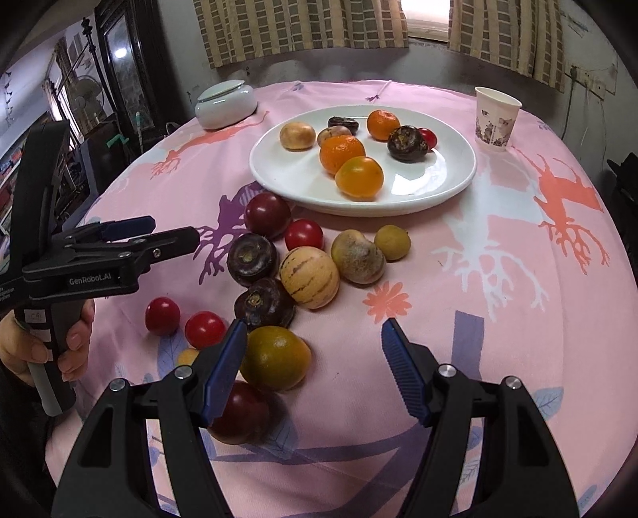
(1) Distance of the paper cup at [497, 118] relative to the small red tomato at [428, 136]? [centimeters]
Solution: 11.6 cm
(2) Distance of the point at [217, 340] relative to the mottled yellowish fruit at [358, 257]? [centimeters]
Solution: 10.7 cm
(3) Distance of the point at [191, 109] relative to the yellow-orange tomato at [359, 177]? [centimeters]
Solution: 156.6 cm
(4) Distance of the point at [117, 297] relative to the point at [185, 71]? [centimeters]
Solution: 150.3 cm
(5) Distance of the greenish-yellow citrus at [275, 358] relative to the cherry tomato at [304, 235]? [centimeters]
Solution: 9.2 cm
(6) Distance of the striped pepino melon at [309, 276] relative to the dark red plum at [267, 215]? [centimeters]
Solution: 7.5 cm
